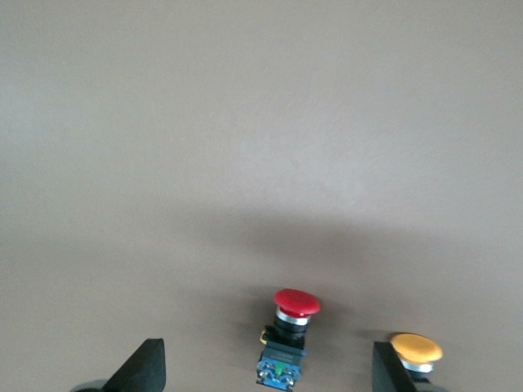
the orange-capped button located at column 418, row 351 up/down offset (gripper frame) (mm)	60 down
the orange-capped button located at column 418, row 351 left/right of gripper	right
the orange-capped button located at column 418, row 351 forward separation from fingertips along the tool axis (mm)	115
